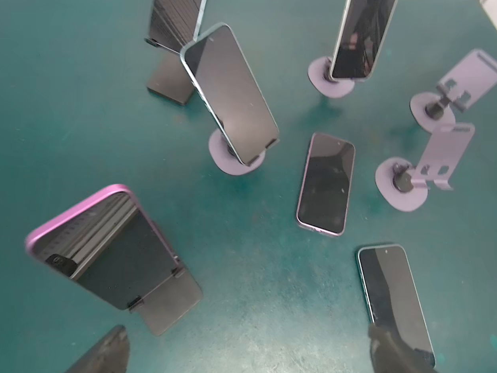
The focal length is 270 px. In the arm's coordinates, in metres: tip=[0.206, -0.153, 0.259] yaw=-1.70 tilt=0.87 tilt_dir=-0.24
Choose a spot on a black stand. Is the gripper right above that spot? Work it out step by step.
Black stand: pixel (168, 305)
Going straight down, the gripper lands at: (217, 321)
Offset right in the picture ~ -0.060 m
Offset up in the picture ~ 0.017 m
Picture right, in the arm's axes = (cos(yaw), sin(yaw)) = (cos(-1.70), sin(-1.70)) = (-0.129, -0.992)
Picture up, in the arm's axes = (-sin(yaw), cos(yaw)) = (0.992, -0.129)
Move = offset right * picture right + offset up * picture up = -0.060 * (-0.129, -0.992) + 0.017 * (0.992, -0.129) = (0.025, 0.057) m
New position = tip + move = (0.206, -0.153) + (0.025, 0.057) = (0.231, -0.096) m
Length of the move = sqrt(0.025**2 + 0.057**2) = 0.062 m
Lined up (within 0.02 m)? 0.062 >= 0.02, so no
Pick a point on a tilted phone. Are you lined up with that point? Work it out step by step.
Tilted phone: pixel (230, 94)
Going straight down, the gripper lands at: (217, 321)
Offset right in the picture ~ 0.002 m
Offset up in the picture ~ 0.233 m
Picture right, in the arm's axes = (cos(yaw), sin(yaw)) = (cos(-1.70), sin(-1.70)) = (-0.129, -0.992)
Picture up, in the arm's axes = (-sin(yaw), cos(yaw)) = (0.992, -0.129)
Move = offset right * picture right + offset up * picture up = 0.002 * (-0.129, -0.992) + 0.233 * (0.992, -0.129) = (0.231, -0.032) m
New position = tip + move = (0.206, -0.153) + (0.231, -0.032) = (0.437, -0.185) m
Length of the move = sqrt(0.231**2 + (-0.032)**2) = 0.233 m
Lined up (within 0.02 m)? 0.233 >= 0.02, so no
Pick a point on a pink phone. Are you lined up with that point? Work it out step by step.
Pink phone: pixel (106, 251)
Going straight down, the gripper lands at: (217, 321)
Offset right in the picture ~ -0.096 m
Offset up in the picture ~ 0.052 m
Picture right, in the arm's axes = (cos(yaw), sin(yaw)) = (cos(-1.70), sin(-1.70)) = (-0.129, -0.992)
Picture up, in the arm's axes = (-sin(yaw), cos(yaw)) = (0.992, -0.129)
Move = offset right * picture right + offset up * picture up = -0.096 * (-0.129, -0.992) + 0.052 * (0.992, -0.129) = (0.064, 0.089) m
New position = tip + move = (0.206, -0.153) + (0.064, 0.089) = (0.270, -0.064) m
Length of the move = sqrt(0.064**2 + 0.089**2) = 0.110 m
Lined up (within 0.02 m)? 0.110 >= 0.02, so no
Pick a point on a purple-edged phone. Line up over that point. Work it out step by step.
Purple-edged phone: pixel (324, 184)
Going straight down, the gripper lands at: (217, 321)
Offset right in the picture ~ 0.155 m
Offset up in the picture ~ 0.173 m
Picture right, in the arm's axes = (cos(yaw), sin(yaw)) = (cos(-1.70), sin(-1.70)) = (-0.129, -0.992)
Picture up, in the arm's axes = (-sin(yaw), cos(yaw)) = (0.992, -0.129)
Move = offset right * picture right + offset up * picture up = 0.155 * (-0.129, -0.992) + 0.173 * (0.992, -0.129) = (0.152, -0.176) m
New position = tip + move = (0.206, -0.153) + (0.152, -0.176) = (0.358, -0.329) m
Length of the move = sqrt(0.152**2 + (-0.176)**2) = 0.233 m
Already lined up (within 0.02 m)? 0.233 >= 0.02, so no
